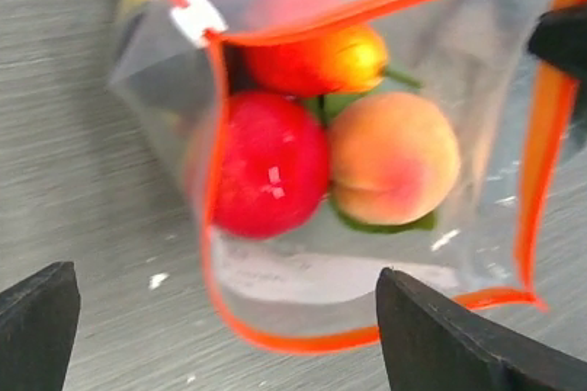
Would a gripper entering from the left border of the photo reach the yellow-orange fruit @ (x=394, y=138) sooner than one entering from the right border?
no

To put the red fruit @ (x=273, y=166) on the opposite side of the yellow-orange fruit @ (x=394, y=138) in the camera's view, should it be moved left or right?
right

